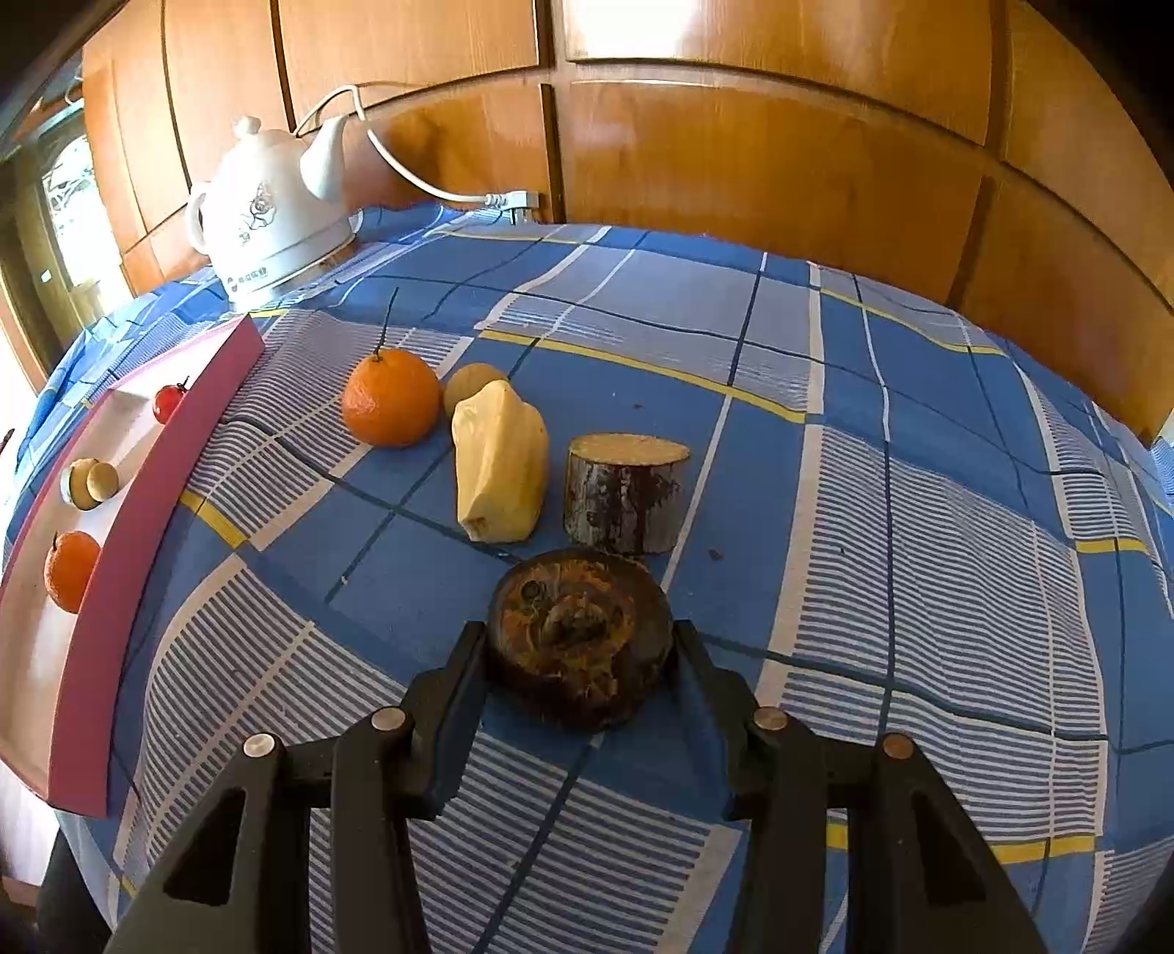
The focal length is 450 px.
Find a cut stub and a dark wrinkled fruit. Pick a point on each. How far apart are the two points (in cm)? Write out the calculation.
Cut stub: pixel (625, 481), depth ~ 11.5 cm
Dark wrinkled fruit: pixel (580, 624), depth ~ 9.9 cm
Offset across the image ~ 3.5 cm
Depth offset = 11.5 - 9.9 = 1.6 cm
Distance = sqrt(offset across the image**2 + depth offset**2) = sqrt(3.5**2 + 1.6**2) = 3.8 cm
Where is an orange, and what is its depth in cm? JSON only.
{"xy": [389, 402], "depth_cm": 15.3}
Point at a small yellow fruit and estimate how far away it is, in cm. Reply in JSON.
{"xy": [467, 379], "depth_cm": 16.6}
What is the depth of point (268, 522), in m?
0.142
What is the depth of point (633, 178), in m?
0.320
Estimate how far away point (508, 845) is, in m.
0.086
